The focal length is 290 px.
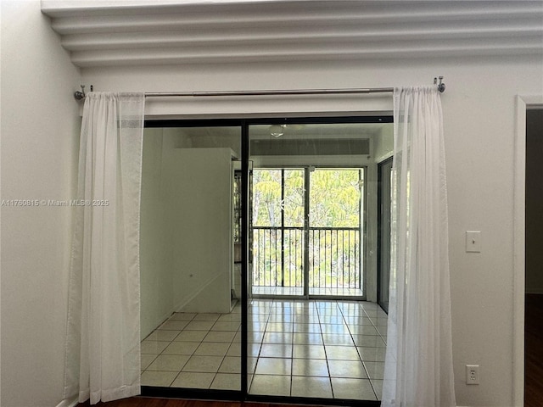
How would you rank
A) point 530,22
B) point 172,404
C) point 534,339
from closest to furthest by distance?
point 530,22 < point 172,404 < point 534,339

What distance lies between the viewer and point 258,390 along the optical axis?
2039mm

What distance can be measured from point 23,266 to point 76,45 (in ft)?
4.41

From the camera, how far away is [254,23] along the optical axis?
1.65 m

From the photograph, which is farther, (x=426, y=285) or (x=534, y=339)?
(x=534, y=339)

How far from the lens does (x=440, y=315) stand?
1.72 metres

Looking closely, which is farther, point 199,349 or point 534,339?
point 534,339

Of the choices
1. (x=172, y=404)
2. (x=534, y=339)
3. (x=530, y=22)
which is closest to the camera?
(x=530, y=22)

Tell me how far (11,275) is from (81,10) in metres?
1.49

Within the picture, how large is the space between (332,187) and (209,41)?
3.98ft

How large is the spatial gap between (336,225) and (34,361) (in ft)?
6.54

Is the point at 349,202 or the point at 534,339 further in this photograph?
the point at 534,339

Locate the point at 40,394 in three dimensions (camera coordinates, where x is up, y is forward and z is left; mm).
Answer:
(-1110, 1683, 1341)

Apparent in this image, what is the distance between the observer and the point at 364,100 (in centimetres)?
186

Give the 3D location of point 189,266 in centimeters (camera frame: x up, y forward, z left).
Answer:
(-48, 219, 62)

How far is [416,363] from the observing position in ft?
5.58

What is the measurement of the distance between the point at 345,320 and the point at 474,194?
47.3 inches

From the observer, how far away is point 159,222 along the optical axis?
217cm

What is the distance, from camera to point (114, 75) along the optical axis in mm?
1943

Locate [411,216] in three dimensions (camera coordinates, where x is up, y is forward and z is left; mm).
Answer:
(-78, 1731, -838)

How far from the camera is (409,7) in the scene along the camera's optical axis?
1.56 m

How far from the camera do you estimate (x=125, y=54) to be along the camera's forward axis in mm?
1847

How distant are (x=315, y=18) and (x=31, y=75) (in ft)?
5.23
